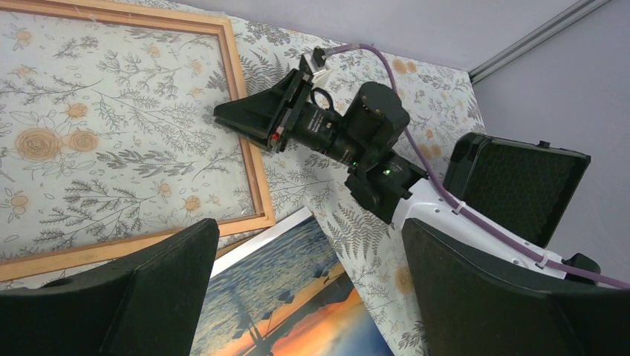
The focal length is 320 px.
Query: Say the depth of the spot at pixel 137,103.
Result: ~415mm
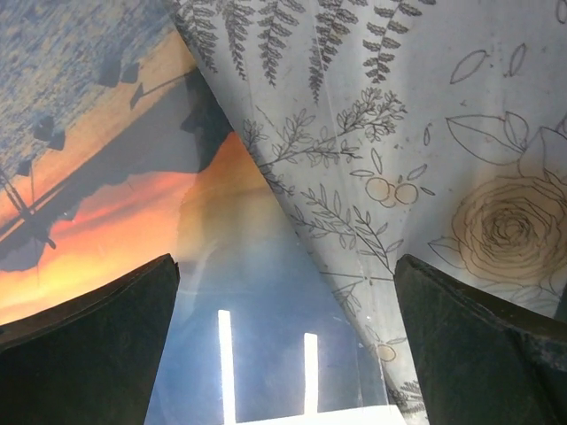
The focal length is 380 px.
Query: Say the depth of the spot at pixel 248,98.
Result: ~151mm
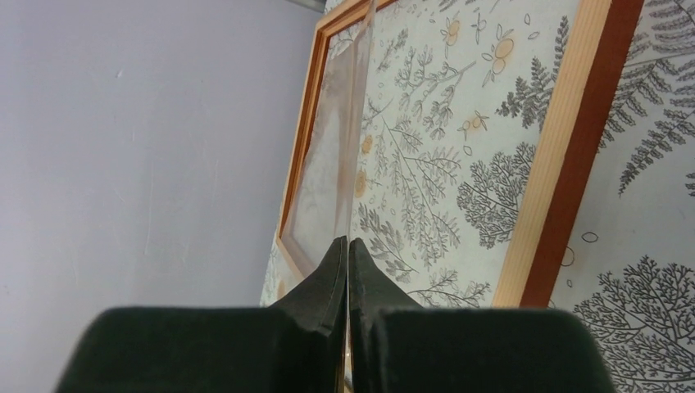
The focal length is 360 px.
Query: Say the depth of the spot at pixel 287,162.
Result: ~666mm
